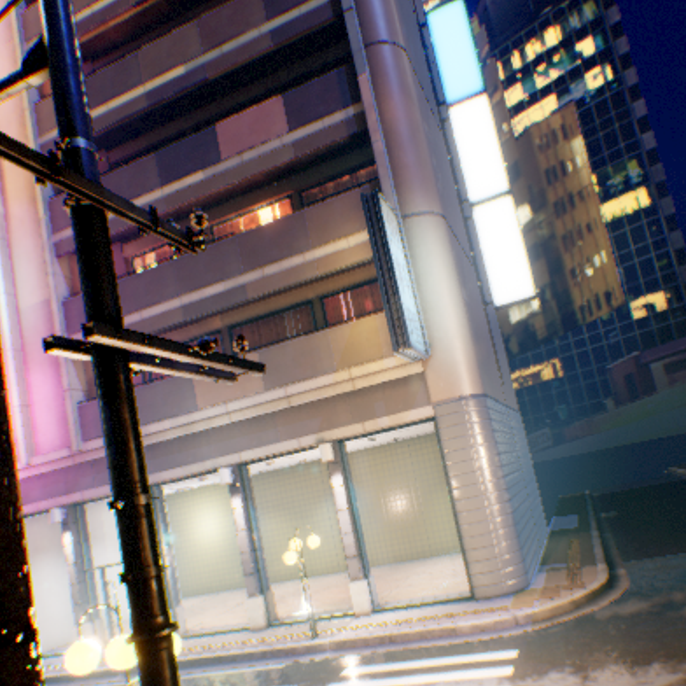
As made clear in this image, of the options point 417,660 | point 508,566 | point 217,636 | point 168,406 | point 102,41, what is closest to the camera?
point 417,660

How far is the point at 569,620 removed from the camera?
9.43 meters

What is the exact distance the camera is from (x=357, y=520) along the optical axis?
43.6ft

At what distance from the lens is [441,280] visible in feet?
43.7

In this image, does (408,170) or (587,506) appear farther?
(587,506)

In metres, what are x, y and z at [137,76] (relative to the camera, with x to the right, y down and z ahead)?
(-5.70, -7.38, 17.59)

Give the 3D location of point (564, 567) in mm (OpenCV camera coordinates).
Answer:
(5500, 5576, 12856)

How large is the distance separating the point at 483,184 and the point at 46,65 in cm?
1577

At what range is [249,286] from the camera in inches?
590

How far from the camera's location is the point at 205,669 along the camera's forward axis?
460 inches

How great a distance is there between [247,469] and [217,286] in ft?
16.1

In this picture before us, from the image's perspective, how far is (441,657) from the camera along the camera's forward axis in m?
9.04

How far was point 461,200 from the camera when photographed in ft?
60.8

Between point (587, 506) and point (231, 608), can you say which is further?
point (587, 506)

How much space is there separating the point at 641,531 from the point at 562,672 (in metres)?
11.4

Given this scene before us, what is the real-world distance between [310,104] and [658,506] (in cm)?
1923

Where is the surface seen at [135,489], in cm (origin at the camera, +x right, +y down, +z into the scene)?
(-122, 88, 335)

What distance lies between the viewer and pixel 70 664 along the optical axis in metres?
4.68

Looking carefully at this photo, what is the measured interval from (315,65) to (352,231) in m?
5.83

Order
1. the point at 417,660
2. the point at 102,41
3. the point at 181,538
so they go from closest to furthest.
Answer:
the point at 417,660, the point at 102,41, the point at 181,538

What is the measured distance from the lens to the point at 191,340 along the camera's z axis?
17.3 metres

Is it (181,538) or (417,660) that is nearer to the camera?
(417,660)

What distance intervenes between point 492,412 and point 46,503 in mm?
13182
